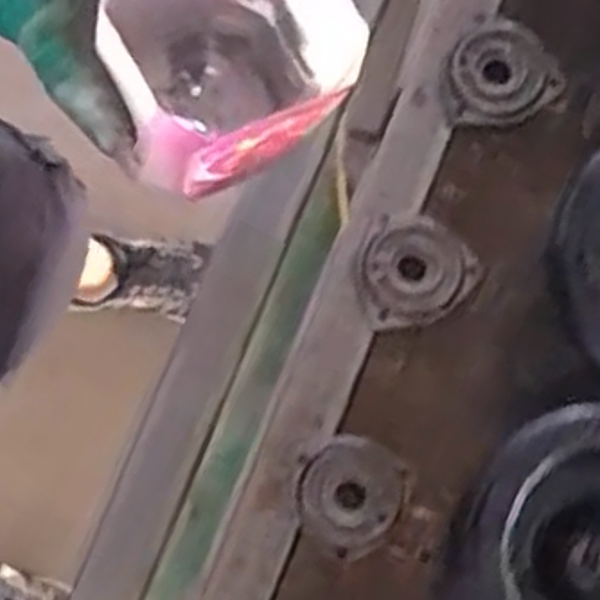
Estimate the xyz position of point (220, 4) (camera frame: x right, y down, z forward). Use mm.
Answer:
(-35, -127, 468)

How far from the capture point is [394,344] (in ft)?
1.950

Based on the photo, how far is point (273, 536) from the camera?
1.864 ft

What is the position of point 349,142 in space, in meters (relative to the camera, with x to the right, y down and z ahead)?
(0.060, -0.192, 1.329)

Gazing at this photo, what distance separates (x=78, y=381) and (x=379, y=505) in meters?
0.816

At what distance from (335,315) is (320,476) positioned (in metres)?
0.094

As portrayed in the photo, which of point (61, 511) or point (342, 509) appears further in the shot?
point (61, 511)

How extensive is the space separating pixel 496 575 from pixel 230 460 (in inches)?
43.08

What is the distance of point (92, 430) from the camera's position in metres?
1.308

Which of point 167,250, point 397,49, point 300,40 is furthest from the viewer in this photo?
point 167,250

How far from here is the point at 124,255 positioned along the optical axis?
4.355 feet

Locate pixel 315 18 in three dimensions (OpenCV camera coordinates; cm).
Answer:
(0.6, -11.0, 42.8)

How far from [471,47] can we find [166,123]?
0.999 ft

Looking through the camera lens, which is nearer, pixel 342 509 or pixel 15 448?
pixel 342 509

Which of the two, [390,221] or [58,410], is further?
[58,410]

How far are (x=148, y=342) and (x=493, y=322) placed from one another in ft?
2.635

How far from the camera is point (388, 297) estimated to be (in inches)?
23.50

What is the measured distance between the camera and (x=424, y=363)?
589mm

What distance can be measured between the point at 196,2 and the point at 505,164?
0.811 ft

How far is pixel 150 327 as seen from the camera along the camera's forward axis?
134.6cm

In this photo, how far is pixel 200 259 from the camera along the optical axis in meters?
1.403

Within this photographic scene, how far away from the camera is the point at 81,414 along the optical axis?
131.3cm

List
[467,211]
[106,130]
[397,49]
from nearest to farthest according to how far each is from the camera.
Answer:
[106,130]
[467,211]
[397,49]
